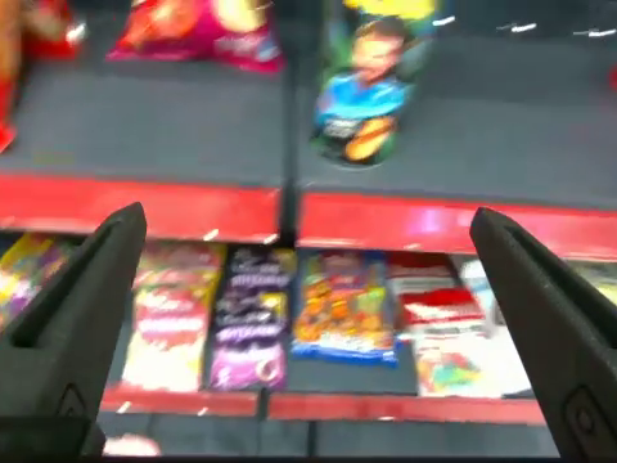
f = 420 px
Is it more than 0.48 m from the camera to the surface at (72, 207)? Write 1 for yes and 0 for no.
0
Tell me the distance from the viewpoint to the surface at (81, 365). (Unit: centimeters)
Maybe 8.2 cm.
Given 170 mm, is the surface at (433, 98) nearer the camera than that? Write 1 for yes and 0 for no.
0
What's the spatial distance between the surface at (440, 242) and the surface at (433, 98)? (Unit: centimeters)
16.4 cm or so.
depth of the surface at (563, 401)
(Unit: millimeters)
Around 88 mm.
